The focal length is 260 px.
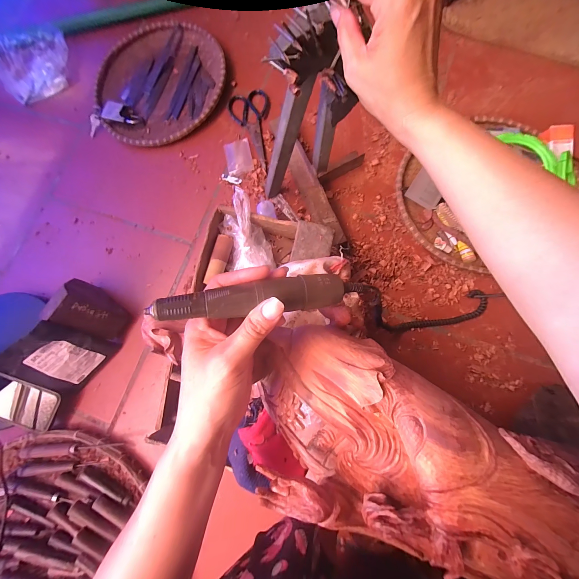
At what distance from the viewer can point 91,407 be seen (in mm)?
528

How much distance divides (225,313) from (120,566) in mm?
216

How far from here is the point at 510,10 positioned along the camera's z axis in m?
0.594

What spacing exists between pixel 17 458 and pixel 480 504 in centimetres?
75.5

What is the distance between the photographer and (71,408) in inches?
20.44

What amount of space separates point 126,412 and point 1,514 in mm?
283

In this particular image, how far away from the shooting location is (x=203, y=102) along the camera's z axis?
62.0 cm

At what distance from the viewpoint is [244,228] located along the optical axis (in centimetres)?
45.1

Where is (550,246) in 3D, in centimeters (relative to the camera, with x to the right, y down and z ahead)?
(15.4, -2.6, 15.4)

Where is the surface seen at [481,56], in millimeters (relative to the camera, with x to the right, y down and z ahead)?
(427, -518, 580)

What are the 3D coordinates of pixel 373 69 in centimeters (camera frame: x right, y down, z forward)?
(6.5, -17.0, 20.1)

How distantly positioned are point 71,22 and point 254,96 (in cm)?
52.2

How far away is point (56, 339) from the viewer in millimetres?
454

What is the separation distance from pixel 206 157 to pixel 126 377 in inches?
20.10

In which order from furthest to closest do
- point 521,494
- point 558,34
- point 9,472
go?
1. point 558,34
2. point 9,472
3. point 521,494

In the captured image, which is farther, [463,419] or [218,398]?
[463,419]

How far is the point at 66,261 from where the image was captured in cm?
59.2

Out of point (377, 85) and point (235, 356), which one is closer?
point (235, 356)

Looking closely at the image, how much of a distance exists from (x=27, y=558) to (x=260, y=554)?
0.525m

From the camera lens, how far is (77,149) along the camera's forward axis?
0.632 metres

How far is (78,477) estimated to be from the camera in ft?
1.559

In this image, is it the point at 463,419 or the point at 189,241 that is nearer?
the point at 463,419

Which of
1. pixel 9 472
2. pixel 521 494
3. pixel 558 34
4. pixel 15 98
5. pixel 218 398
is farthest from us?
pixel 15 98
